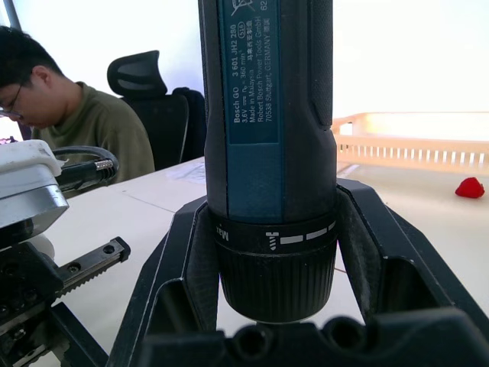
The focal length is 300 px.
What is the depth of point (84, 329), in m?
0.126
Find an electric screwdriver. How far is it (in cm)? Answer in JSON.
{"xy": [267, 49], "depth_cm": 6.6}
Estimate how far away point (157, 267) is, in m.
0.065
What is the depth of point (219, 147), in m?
0.077
